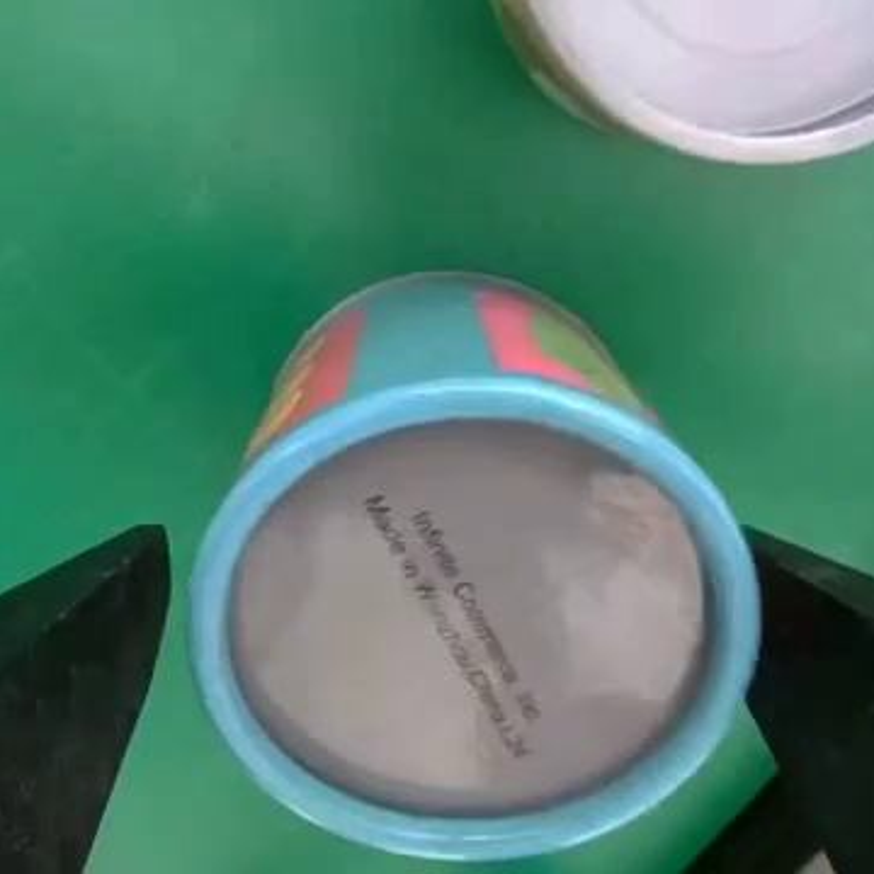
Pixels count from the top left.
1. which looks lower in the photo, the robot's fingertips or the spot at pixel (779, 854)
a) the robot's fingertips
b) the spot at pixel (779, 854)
b) the spot at pixel (779, 854)
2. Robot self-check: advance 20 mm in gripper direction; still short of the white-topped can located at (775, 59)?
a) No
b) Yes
a) No
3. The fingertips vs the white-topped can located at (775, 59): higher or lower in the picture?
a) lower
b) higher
a) lower
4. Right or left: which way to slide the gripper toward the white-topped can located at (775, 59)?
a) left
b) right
b) right
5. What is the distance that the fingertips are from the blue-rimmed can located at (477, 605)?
1.6 cm
